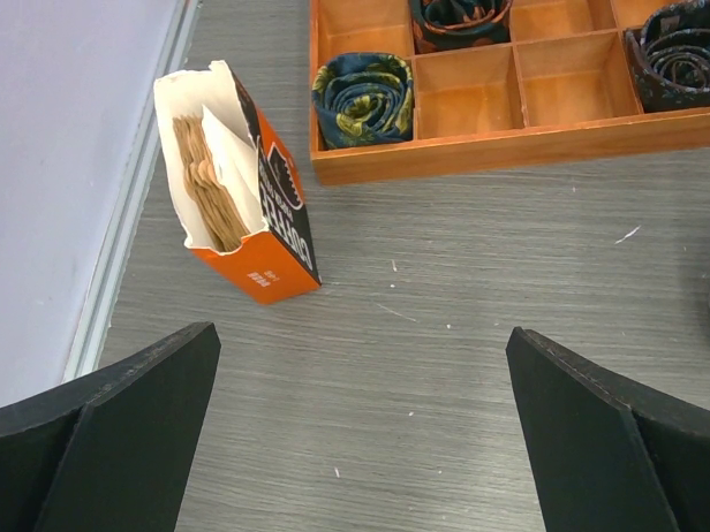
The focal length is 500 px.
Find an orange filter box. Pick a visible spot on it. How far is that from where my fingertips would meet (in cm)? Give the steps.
Where the fingertips would meet: pixel (359, 339), depth ≈ 14.9 cm
Orange filter box: pixel (271, 267), depth ≈ 34.3 cm
Forward = object depth − fingertip depth = 34.3 − 14.9 = 19.4 cm
Right of the fingertips ≈ -6.4 cm
Down from the fingertips ≈ -2.6 cm
Distance = √(forward² + right² + down²) = √(19.4² + (-6.4)² + (-2.6)²) = 20.6 cm
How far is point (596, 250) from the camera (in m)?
0.391
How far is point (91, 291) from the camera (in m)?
0.476
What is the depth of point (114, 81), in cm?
50.9
